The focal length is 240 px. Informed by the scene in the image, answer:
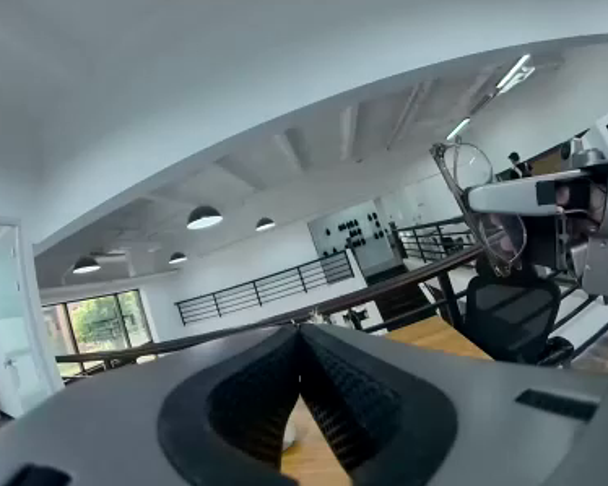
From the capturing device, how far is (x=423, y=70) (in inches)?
51.91

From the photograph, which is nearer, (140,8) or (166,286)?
(140,8)

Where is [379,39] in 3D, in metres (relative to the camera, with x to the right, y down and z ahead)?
(0.538, -1.377, 1.318)

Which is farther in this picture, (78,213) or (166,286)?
(166,286)

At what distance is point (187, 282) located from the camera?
27.168ft

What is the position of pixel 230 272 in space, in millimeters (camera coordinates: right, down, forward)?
(-2487, 1021, 8132)

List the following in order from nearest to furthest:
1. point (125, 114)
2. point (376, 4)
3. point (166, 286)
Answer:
point (376, 4), point (125, 114), point (166, 286)

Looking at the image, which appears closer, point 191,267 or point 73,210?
point 73,210

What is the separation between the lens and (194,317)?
8.31 metres

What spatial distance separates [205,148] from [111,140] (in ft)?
3.49

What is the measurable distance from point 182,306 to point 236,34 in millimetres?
8839

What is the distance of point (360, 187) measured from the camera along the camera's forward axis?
7.57 m

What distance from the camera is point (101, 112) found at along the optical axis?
1.74 meters

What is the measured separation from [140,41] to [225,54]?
118.5 centimetres

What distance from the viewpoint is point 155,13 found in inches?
62.95

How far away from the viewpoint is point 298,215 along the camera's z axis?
768.4 centimetres

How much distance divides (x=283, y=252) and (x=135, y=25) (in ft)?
22.73

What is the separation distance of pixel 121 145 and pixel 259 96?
4.206 feet

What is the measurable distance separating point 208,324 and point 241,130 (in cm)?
820.0

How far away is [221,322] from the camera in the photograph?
8167 millimetres

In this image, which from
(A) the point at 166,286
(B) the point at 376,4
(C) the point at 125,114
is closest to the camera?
(B) the point at 376,4

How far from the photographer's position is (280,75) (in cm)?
143.6

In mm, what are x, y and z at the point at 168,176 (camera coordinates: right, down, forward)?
(-1044, -495, 1685)
